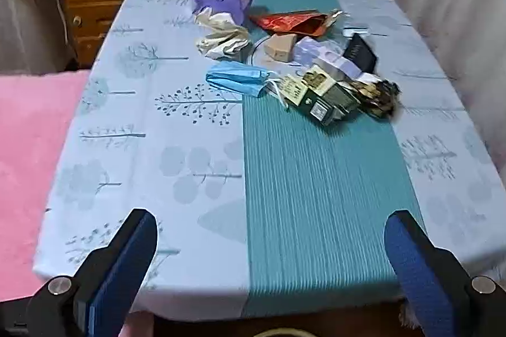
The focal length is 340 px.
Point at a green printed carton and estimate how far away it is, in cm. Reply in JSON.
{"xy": [325, 100], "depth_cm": 52.1}
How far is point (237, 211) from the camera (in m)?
0.411
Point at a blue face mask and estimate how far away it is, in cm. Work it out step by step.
Pixel: (239, 79)
Edge pixels: (208, 69), (266, 84)
Span in pixels = sqrt((266 - 208)**2 + (84 - 69)**2) = 60 px
True span ~ 9.7 cm
Distance from the camera = focal length * true span / span in pixels = 340 * 9.7 / 60 = 55.0 cm
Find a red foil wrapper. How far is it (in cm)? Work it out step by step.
Pixel: (289, 22)
Edge pixels: (253, 21), (331, 25)
Span in pixels = sqrt((331 - 253)**2 + (25 - 21)**2) = 78 px
True span ~ 15.7 cm
Distance from the camera = focal length * true span / span in pixels = 340 * 15.7 / 78 = 68.4 cm
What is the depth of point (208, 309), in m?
0.397
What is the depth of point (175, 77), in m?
0.552
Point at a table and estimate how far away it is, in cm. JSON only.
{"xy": [155, 169], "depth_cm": 43.3}
